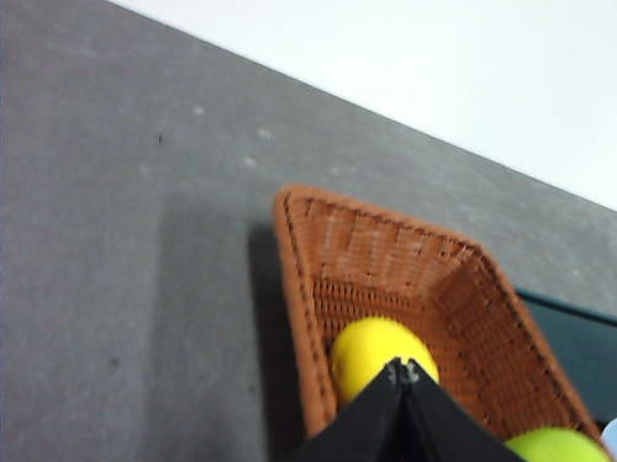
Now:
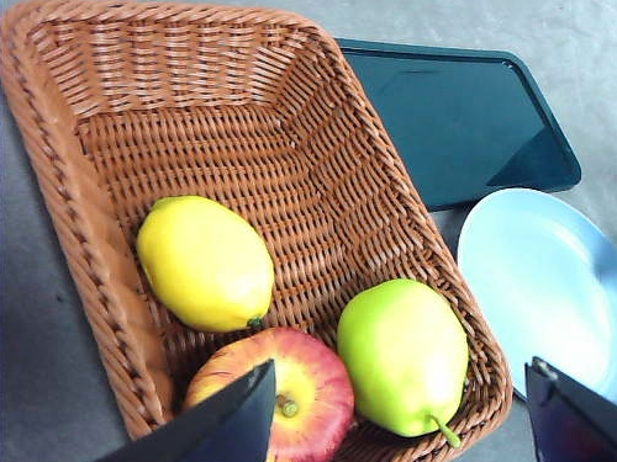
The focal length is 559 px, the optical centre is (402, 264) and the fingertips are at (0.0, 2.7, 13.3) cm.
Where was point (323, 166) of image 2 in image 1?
[474, 349]
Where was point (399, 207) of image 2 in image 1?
[546, 382]
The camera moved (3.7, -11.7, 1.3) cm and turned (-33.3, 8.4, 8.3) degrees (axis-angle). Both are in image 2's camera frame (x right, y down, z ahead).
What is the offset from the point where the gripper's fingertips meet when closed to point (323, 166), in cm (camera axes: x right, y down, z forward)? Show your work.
Same point in image 1: (474, 349)
Lens distortion: small
Corrected for the turn = (474, 349) rotated by (33.3, -8.4, -8.3) degrees = (379, 2)
Parallax in y = 2 - 166 = -164 px
Pixels from centre = 2 - 264 = -262 px
Depth = (focal length × move down - pixels from centre × move ahead) / parallax = (559 × (-11.7) - (-262) × 1.3) / (-164) = (-6540.3 - (-340.6)) / (-164) = -6199.7 / (-164) = 37.8 cm
Right of the camera = (x - centre x) × depth / focal length = (323 - 402) × 37.8 / 559 = -5.3 cm
Down from the camera = (y - centre y) × depth / focal length = (166 - 264) × 37.8 / 559 = -6.6 cm
Offset = (right, down, depth) - fingertips = (-5.3, -6.6, 37.8) - (0.0, 2.7, 13.3) = (-5.3, -9.3, 24.5) cm
Between the fingers? no
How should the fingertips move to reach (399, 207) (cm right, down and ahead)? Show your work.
Same point in image 1: (546, 382)
Lens distortion: small
Corrected for the turn = (546, 382) rotated by (33.3, -8.4, -8.3) degrees = (456, 30)
Parallax in y = 30 - 207 = -177 px
Pixels from centre = 30 - 264 = -234 px
Depth = (focal length × move down - pixels from centre × move ahead) / parallax = (559 × (-11.7) - (-234) × 1.3) / (-177) = (-6540.3 - (-304.2)) / (-177) = -6236.1 / (-177) = 35.2 cm
Right of the camera = (x - centre x) × depth / focal length = (399 - 402) × 35.2 / 559 = -0.2 cm
Down from the camera = (y - centre y) × depth / focal length = (207 - 264) × 35.2 / 559 = -3.6 cm
Offset = (right, down, depth) - fingertips = (-0.2, -3.6, 35.2) - (0.0, 2.7, 13.3) = (-0.2, -6.3, 21.9) cm
Between the fingers? no
